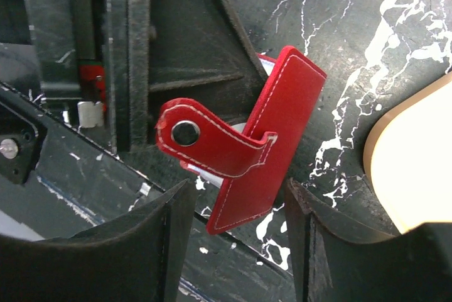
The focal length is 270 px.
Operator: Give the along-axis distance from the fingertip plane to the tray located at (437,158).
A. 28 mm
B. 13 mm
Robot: A. 28 mm
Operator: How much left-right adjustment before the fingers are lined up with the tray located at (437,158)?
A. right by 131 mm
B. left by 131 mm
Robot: A. right by 131 mm
